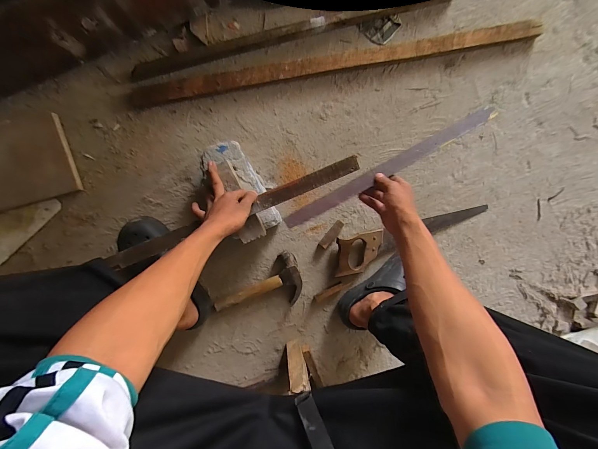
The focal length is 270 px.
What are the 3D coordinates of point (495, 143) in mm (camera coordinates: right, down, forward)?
(502, -206, 688)

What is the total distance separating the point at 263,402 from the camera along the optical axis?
1.256ft

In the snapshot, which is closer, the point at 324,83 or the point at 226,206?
the point at 226,206

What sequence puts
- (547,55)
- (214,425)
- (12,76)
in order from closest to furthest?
(214,425) → (12,76) → (547,55)

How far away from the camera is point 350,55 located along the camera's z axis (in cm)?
63.1

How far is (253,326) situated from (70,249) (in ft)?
1.507

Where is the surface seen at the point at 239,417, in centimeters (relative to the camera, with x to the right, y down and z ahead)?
(-7.9, 25.6, 35.7)

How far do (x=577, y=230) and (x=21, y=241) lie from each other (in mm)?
1369

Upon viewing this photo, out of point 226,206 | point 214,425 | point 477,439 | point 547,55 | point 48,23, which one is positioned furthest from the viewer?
point 547,55

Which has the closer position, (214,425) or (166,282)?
(166,282)

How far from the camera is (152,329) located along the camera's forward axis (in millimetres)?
272

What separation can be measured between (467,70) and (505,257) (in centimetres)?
48.8

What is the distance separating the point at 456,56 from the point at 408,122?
199mm

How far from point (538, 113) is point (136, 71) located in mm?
994

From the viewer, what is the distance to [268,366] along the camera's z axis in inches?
26.38

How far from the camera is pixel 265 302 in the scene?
66.5 centimetres

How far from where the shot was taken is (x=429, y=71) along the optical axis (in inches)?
26.29

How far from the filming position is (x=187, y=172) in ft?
2.100

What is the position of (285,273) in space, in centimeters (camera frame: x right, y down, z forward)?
(-3.2, 11.5, 63.8)

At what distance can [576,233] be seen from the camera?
710mm

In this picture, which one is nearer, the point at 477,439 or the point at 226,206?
the point at 477,439

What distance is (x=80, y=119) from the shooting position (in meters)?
0.625

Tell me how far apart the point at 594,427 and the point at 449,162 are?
57.9 cm
